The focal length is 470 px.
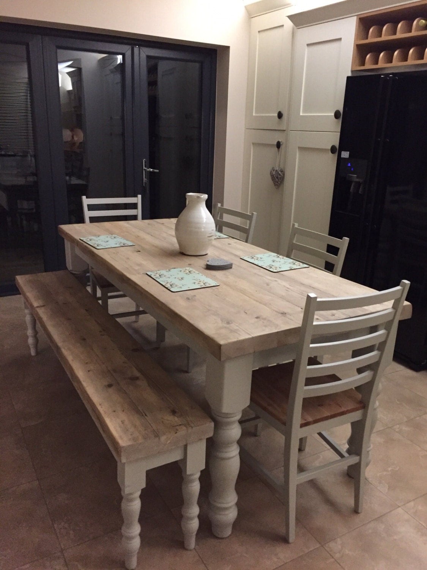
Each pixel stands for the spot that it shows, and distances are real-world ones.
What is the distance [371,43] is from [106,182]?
7.52ft

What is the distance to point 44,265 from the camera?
3.99 meters

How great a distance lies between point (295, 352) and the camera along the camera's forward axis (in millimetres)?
1664

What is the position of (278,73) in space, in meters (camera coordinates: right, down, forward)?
(0.52, -1.69, 3.79)

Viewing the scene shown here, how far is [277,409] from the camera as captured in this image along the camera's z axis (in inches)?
64.6

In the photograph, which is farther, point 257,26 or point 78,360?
point 257,26

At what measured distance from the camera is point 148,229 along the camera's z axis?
9.37ft

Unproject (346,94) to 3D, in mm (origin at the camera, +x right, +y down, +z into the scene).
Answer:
(847, -1217, 3018)

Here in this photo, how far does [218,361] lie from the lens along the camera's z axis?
1.48 meters

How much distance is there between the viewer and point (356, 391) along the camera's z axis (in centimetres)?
182

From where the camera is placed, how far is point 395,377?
2807mm

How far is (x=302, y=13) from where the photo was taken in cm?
334

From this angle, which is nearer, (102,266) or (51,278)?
(102,266)

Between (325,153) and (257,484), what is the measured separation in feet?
7.79

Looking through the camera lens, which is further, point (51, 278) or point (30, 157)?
point (30, 157)

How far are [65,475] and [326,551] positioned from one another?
1041mm

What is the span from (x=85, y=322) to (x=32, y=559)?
0.98 meters

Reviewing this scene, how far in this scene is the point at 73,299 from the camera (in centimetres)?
252

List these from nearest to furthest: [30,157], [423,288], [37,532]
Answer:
[37,532] → [423,288] → [30,157]

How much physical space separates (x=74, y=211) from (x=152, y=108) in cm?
111

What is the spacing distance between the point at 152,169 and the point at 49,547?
3.21 metres

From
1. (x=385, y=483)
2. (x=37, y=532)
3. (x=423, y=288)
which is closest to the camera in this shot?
(x=37, y=532)

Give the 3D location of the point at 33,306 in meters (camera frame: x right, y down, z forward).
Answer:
(-0.92, 0.11, 2.43)
